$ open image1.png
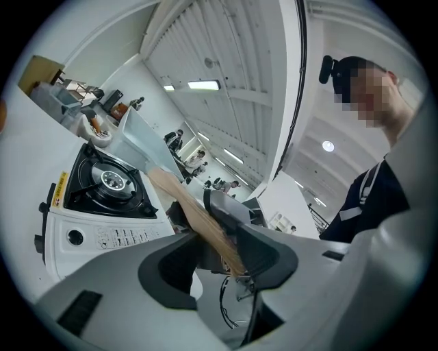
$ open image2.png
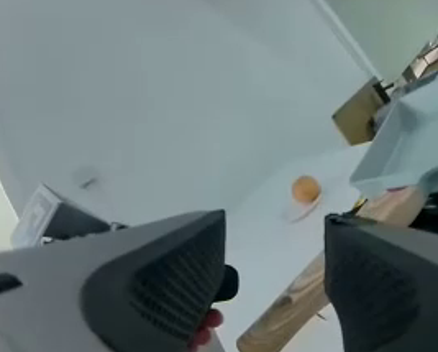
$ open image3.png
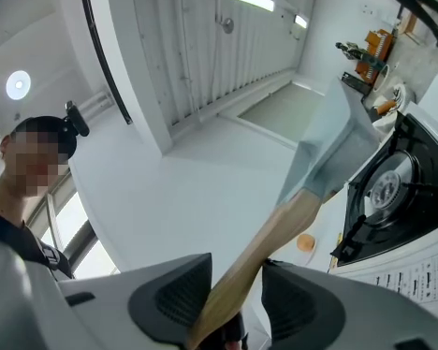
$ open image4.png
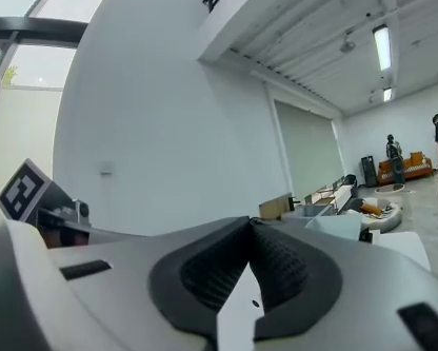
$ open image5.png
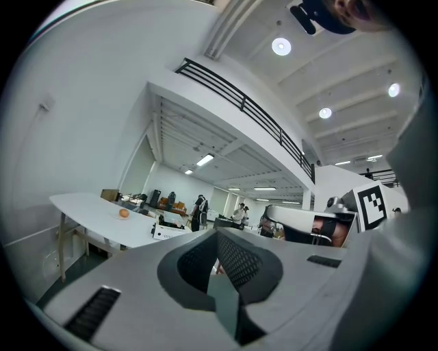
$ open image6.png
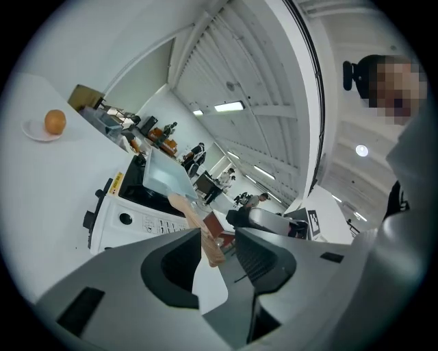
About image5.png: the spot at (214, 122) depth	1.70 metres
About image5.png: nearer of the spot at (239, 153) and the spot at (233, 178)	The spot at (239, 153)
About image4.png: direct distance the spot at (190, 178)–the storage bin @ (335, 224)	1.15 metres
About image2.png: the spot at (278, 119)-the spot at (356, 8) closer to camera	The spot at (278, 119)
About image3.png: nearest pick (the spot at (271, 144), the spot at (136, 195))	The spot at (136, 195)
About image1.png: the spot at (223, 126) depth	3.74 metres
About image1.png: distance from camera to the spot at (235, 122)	2.91 metres
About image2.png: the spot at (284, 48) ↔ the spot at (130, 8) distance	1.02 metres
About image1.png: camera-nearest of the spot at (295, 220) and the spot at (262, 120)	The spot at (262, 120)
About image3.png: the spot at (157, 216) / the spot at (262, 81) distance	3.72 metres
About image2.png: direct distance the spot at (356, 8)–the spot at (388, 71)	0.83 metres
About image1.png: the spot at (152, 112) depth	4.43 metres
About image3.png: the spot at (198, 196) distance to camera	1.42 metres
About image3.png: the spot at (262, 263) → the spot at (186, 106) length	2.30 metres
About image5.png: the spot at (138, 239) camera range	0.48 metres
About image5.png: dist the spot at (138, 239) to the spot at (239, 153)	2.95 metres
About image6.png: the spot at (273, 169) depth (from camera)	3.91 metres
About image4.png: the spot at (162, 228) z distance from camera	1.23 metres
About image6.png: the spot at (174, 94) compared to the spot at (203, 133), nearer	The spot at (174, 94)
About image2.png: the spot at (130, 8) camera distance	1.22 metres
